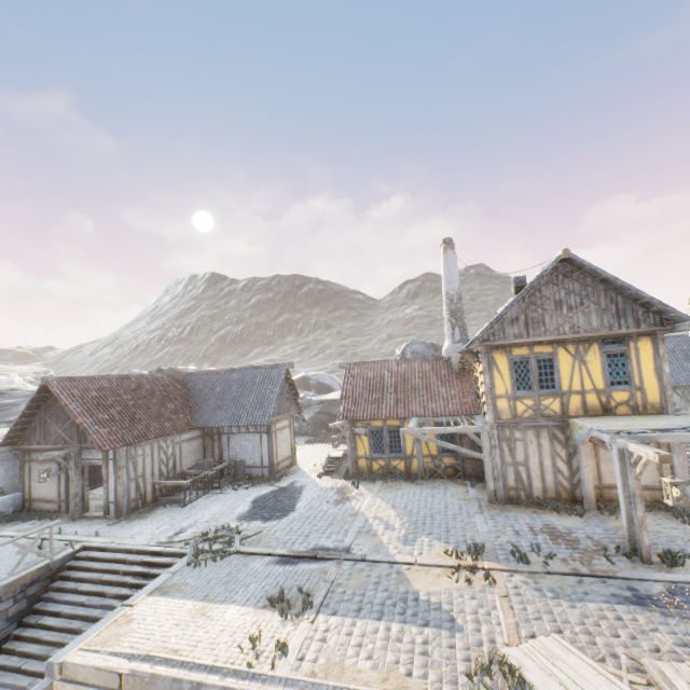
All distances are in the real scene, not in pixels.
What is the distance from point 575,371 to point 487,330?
333 cm

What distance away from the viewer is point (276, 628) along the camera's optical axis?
7.38 meters

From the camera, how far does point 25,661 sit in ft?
30.6

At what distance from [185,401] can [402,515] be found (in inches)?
543

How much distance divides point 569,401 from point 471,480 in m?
5.61

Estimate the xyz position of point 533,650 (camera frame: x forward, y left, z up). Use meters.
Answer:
(6.14, -3.35, -5.44)

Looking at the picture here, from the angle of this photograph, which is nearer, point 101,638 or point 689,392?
point 101,638

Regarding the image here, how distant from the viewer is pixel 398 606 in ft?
25.3

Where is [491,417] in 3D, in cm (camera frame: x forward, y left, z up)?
(1309, -554, -276)

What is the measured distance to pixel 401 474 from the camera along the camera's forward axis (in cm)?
1658

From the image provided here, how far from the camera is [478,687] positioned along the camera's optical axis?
5465 mm

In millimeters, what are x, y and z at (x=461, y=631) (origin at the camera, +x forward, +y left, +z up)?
(6867, -2328, -5698)

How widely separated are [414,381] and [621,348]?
28.5 feet

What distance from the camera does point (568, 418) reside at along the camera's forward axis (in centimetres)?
1236

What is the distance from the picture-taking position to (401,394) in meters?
17.8

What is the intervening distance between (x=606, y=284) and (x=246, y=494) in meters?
16.9

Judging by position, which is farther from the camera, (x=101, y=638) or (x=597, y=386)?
(x=597, y=386)

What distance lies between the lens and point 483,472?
49.6 feet

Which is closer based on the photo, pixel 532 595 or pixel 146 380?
pixel 532 595

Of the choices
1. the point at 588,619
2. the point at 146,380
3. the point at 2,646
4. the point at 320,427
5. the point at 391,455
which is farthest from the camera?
the point at 320,427

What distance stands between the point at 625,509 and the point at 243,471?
627 inches

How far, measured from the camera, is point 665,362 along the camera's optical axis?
11.8 m

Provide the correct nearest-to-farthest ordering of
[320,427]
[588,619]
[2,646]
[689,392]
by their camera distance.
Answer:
[588,619] < [2,646] < [689,392] < [320,427]
